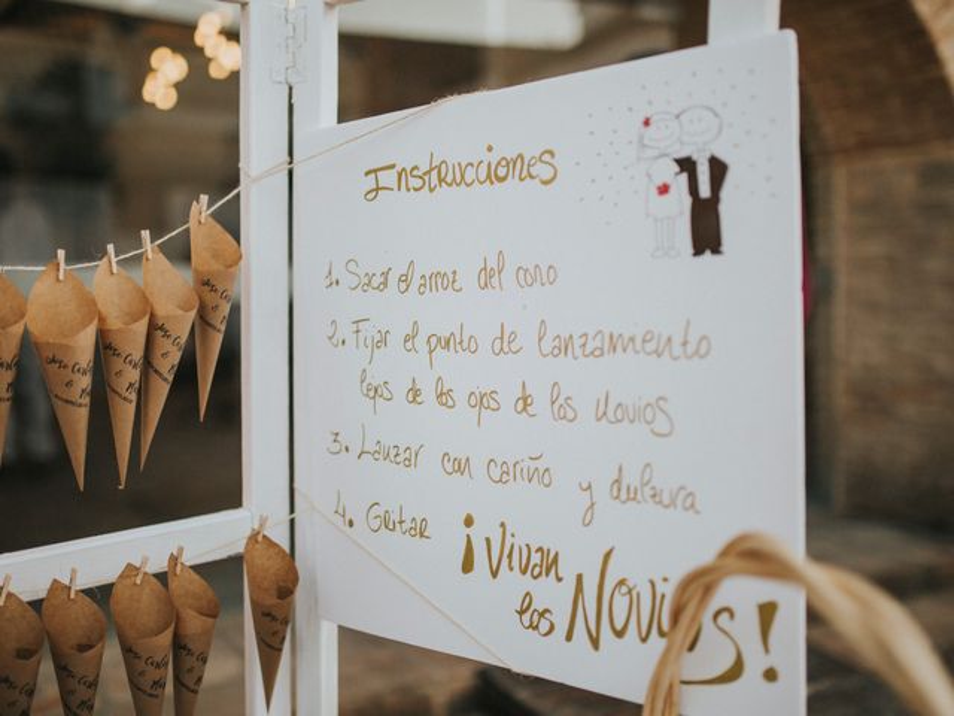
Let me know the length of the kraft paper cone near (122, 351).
around 0.190 metres
